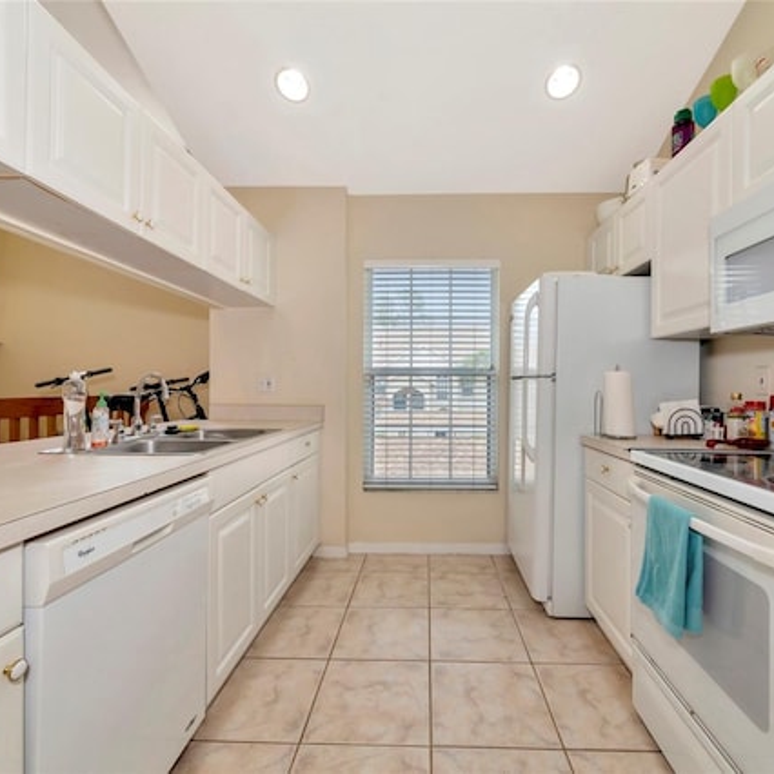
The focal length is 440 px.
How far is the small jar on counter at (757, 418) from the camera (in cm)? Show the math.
Edge pixels: (755, 400), (757, 440)
Actual span ≈ 15.2 cm
Span in the image = √((757 − 755)² + (440 − 400)²) = 40 px
Depth = focal length × actual span ÷ span in the image = 440 × 15.2 ÷ 40 = 167.2 cm
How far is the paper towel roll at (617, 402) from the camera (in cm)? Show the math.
Edge pixels: (617, 367), (617, 439)
Actual span ≈ 33.0 cm
Span in the image = 439 − 367 = 72 px
Depth = focal length × actual span ÷ span in the image = 440 × 33.0 ÷ 72 = 201.7 cm
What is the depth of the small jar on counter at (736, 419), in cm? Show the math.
Edge pixels: (733, 392), (736, 439)
Actual span ≈ 18.8 cm
Span in the image = √((736 − 733)² + (439 − 392)²) = 47 px
Depth = focal length × actual span ÷ span in the image = 440 × 18.8 ÷ 47 = 176.0 cm
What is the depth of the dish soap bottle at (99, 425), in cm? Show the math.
Edge pixels: (100, 396), (100, 448)
Actual span ≈ 19.4 cm
Span in the image = 448 − 396 = 52 px
Depth = focal length × actual span ÷ span in the image = 440 × 19.4 ÷ 52 = 164.2 cm
